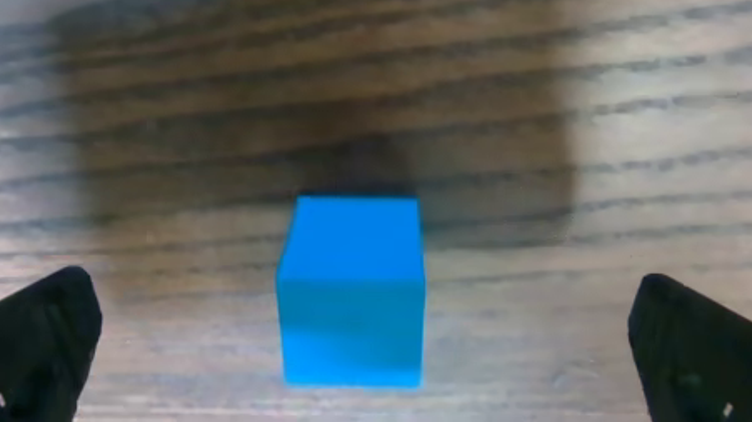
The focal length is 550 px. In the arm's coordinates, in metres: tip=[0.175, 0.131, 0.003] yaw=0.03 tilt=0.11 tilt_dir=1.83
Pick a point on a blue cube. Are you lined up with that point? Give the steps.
Blue cube: pixel (350, 284)
Going straight down, the gripper lands at: (362, 301)
Error right in the image ≈ -0.003 m
Error up in the image ≈ 0.007 m
Image right, in the arm's axes = (cos(yaw), sin(yaw)) = (cos(0.03), sin(0.03)) = (1.000, 0.030)
Image up, in the arm's axes = (-sin(yaw), cos(yaw)) = (-0.030, 1.000)
Move = error right · image right + error up · image up = -0.003 · (1.000, 0.030) + 0.007 · (-0.030, 1.000) = (-0.003, 0.007) m
Goal = tip + move = (0.175, 0.131) + (-0.003, 0.007) = (0.172, 0.138) m
Distance to move = √((-0.003)² + 0.007²) = 0.008 m
Lined up (within 0.02 m)? 0.008 < 0.02, so yes
